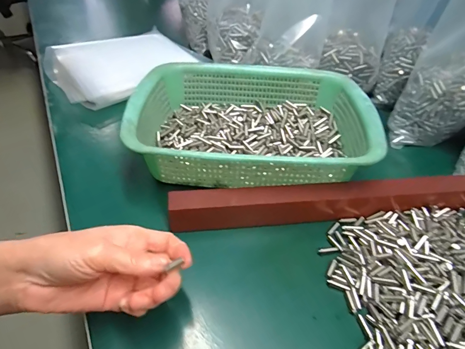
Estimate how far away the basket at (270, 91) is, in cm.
42.7
